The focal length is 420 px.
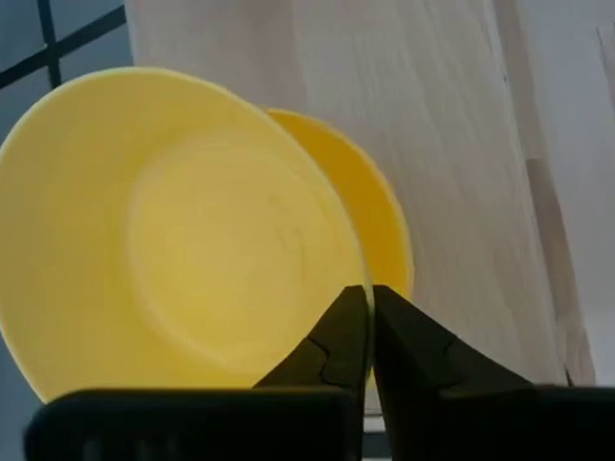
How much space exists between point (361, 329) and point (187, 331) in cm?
9.5

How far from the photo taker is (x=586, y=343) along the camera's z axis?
0.895 ft

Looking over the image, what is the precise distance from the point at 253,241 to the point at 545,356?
0.400 feet

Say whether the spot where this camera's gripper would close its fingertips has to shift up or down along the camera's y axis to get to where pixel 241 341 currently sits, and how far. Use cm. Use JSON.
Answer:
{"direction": "down", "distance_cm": 1.9}

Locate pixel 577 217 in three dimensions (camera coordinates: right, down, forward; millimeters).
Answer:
(186, -9, 274)

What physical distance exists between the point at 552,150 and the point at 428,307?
182 millimetres

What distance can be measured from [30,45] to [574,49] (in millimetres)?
2180

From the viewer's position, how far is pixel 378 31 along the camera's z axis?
7.29 inches

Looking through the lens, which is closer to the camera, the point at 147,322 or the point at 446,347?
the point at 446,347

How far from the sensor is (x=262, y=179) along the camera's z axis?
139mm

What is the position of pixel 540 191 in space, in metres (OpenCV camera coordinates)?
(0.165, -0.028, 0.284)

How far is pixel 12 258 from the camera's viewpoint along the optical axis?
0.434 ft

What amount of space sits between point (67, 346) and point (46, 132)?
0.068 m

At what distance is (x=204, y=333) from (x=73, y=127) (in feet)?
0.259

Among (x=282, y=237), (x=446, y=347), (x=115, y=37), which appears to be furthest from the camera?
(x=115, y=37)

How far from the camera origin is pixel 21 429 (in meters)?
1.906

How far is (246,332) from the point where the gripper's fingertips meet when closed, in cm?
5.7

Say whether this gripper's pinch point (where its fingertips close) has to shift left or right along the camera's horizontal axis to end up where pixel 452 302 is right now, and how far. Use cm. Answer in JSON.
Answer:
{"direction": "right", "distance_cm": 4.5}

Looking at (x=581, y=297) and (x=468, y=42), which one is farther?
(x=581, y=297)

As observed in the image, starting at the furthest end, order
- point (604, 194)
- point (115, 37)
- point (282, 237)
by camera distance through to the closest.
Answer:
point (115, 37), point (604, 194), point (282, 237)

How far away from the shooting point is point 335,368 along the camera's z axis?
0.063 m

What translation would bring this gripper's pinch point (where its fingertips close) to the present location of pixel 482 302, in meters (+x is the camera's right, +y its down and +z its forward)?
(0.056, 0.010, 0.059)

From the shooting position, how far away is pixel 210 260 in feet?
0.489

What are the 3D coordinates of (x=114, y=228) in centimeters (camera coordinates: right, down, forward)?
(-6.8, -0.1, 15.1)

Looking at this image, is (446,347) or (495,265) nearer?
(446,347)

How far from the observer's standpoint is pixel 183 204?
147mm

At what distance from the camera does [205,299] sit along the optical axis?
0.151 m
